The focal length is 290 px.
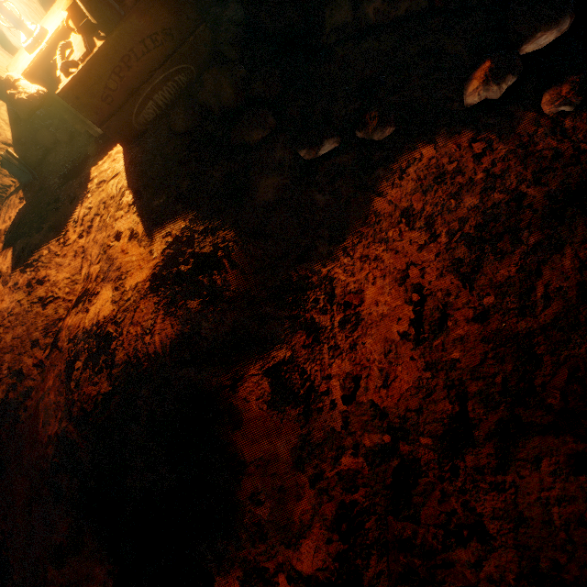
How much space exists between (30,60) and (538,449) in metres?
3.80

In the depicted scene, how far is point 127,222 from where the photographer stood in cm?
185

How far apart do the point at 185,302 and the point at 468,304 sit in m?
1.25

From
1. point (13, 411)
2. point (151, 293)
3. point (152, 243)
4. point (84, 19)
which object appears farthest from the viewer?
point (84, 19)

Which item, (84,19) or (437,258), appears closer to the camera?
(437,258)

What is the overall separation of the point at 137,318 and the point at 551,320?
178 cm

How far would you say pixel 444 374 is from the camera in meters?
1.06

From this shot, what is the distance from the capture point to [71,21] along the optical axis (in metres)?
2.00

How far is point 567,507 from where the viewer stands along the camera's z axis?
832 millimetres

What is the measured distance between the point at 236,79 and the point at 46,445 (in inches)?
91.6

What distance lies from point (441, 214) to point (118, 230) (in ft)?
6.09

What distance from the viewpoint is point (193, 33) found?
2.03m

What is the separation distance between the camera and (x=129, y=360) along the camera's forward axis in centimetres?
146

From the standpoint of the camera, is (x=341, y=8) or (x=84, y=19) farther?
(x=84, y=19)

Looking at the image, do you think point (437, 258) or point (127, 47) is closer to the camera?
point (437, 258)

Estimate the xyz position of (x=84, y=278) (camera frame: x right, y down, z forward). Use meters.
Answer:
(-1.49, -0.11, 2.09)

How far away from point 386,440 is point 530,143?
4.18ft

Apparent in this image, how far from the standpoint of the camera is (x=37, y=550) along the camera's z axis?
149 centimetres

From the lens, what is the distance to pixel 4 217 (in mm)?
2996

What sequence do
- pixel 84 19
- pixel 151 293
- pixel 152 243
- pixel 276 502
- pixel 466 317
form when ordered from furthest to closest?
1. pixel 84 19
2. pixel 152 243
3. pixel 151 293
4. pixel 276 502
5. pixel 466 317

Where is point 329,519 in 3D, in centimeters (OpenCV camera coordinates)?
(13, 83, 108)

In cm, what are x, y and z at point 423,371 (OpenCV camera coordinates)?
(48, 29, 109)

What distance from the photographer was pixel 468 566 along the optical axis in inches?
35.2
